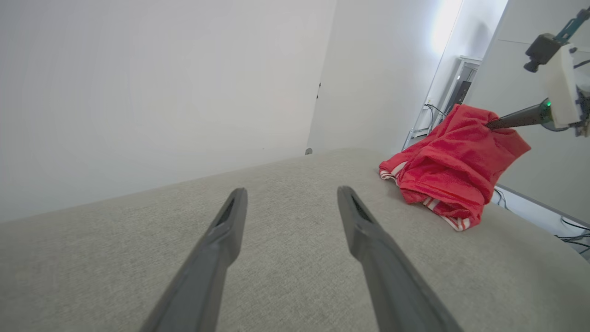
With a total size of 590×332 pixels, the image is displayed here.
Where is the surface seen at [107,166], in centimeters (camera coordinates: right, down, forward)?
(-31.6, 1.6, 37.8)

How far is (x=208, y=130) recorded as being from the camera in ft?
1.559

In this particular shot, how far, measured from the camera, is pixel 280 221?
0.850 ft

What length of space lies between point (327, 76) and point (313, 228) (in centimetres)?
52.0

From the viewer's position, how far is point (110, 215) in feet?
0.787

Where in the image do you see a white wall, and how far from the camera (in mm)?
(161, 92), 389 mm

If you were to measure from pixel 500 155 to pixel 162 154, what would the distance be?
0.578 meters

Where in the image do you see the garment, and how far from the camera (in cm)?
(451, 175), 35.6 cm

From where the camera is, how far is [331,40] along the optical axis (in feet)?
2.018

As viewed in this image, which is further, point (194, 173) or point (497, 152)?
point (194, 173)

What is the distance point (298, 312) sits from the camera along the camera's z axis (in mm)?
171

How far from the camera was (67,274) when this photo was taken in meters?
0.171

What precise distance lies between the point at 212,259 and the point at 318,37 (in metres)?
0.611

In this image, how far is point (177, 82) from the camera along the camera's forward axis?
40.0 centimetres

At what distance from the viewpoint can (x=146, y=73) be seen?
1.191 feet

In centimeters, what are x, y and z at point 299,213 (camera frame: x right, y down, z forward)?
(0.7, 6.8, 27.5)

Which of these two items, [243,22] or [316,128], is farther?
[316,128]

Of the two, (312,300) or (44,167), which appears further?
(44,167)

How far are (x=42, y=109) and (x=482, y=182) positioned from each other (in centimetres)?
64.0
